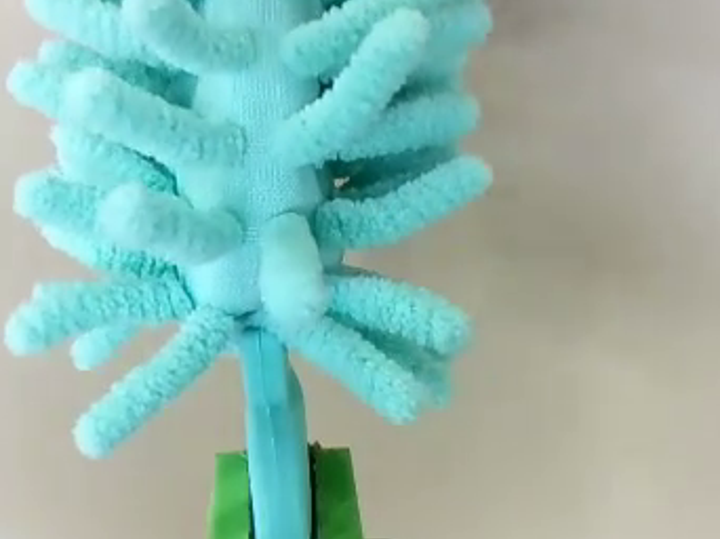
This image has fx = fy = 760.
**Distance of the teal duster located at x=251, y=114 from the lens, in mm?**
Around 106 mm.

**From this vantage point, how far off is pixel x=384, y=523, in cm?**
It's roughly 26.6 cm from the lens.

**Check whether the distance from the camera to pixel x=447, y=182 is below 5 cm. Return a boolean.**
False

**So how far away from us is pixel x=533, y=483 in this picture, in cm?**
Maybe 24.6 cm.

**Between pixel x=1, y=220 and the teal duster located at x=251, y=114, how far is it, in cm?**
It comes to 21.4 cm.

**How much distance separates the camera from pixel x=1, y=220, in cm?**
Its depth is about 27.9 cm.

